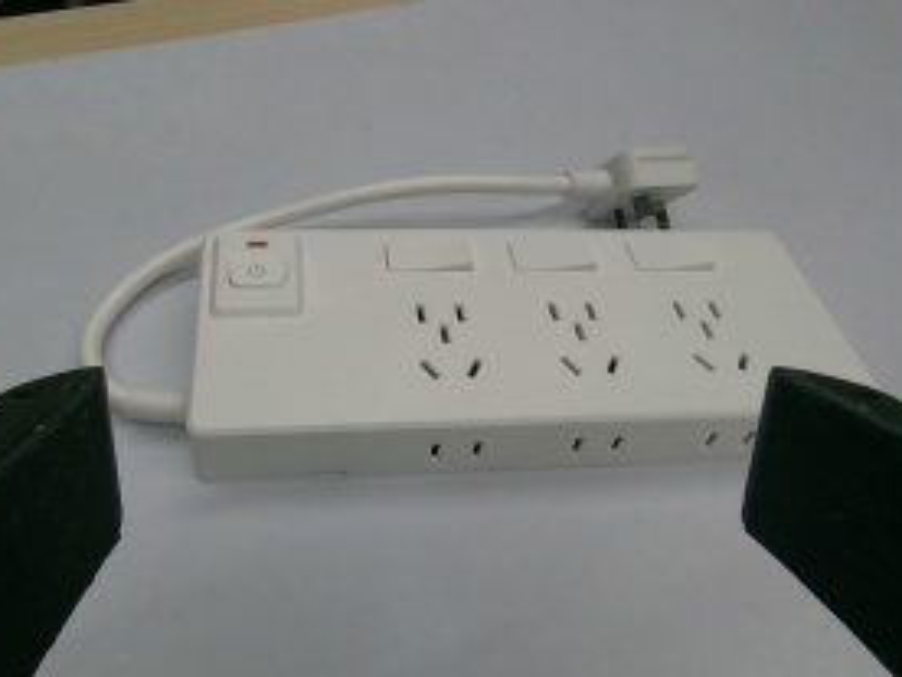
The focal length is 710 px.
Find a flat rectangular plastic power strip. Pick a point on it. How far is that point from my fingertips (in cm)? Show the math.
Where the fingertips would meet: pixel (449, 405), depth ≈ 11.2 cm
Flat rectangular plastic power strip: pixel (511, 351), depth ≈ 22.0 cm
Ahead = object depth − fingertip depth = 22.0 − 11.2 = 10.8 cm
Right of the fingertips ≈ 2.9 cm
Down from the fingertips ≈ -1.5 cm
Total distance = √(ahead² + right² + down²) = √(10.8² + 2.9² + (-1.5)²) = 11.3 cm
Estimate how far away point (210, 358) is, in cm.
21.1
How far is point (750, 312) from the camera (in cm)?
23.5
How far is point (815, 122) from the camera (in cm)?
36.7
